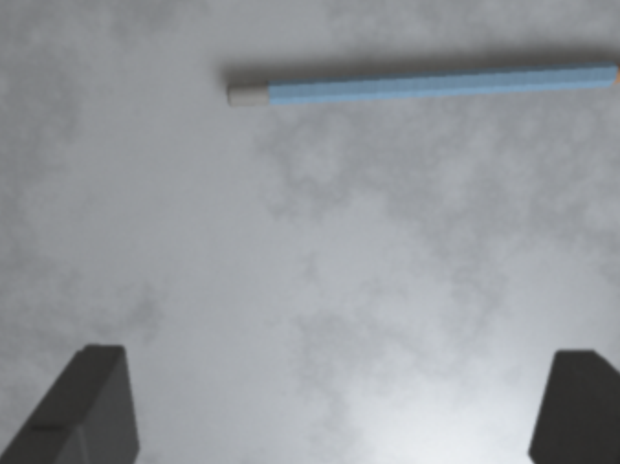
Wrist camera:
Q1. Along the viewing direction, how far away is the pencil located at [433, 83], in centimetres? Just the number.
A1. 17.8

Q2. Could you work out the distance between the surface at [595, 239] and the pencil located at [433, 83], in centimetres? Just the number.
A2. 9.1

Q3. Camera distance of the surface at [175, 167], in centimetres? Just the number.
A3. 19.0

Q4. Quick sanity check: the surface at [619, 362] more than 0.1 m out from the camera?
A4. yep

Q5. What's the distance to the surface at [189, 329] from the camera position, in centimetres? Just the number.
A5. 20.6

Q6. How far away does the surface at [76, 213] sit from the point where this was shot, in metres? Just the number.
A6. 0.193

